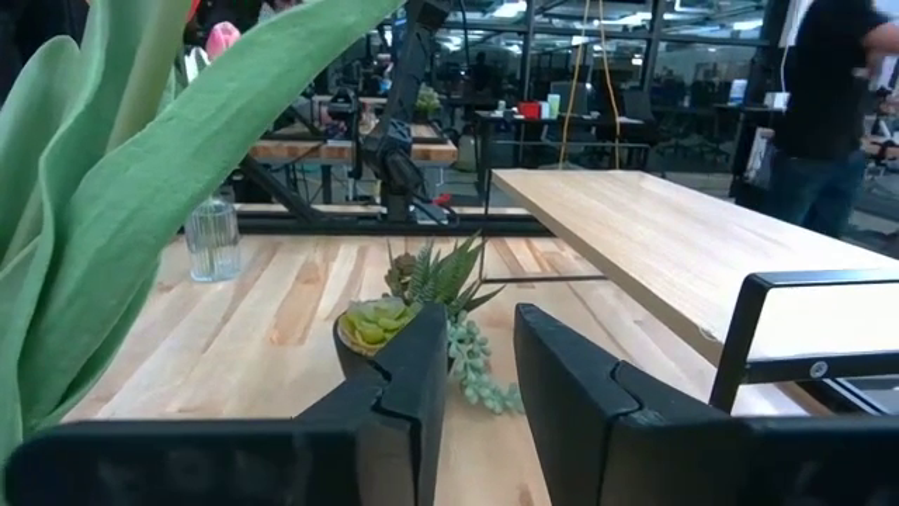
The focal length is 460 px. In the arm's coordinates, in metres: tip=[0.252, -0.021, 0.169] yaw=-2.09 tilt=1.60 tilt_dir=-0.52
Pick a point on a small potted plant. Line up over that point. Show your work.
Small potted plant: pixel (426, 279)
Where the gripper would land: below the image
Gap right in the image ≈ -0.029 m
Gap up in the image ≈ 0.239 m
Image right, in the arm's axes = (cos(yaw), sin(yaw)) = (cos(-2.09), sin(-2.09)) = (-0.496, -0.868)
Image up, in the arm's axes = (-sin(yaw), cos(yaw)) = (0.868, -0.496)
Move = gap right * image right + gap up * image up = -0.029 * (-0.496, -0.868) + 0.239 * (0.868, -0.496) = (0.222, -0.093) m
Goal = tip + move = (0.252, -0.021) + (0.222, -0.093) = (0.474, -0.114) m
Length of the move = sqrt(0.222^2 + (-0.093)^2) = 0.241 m
Already lined up (within 0.02 m)? 0.241 >= 0.02, so no
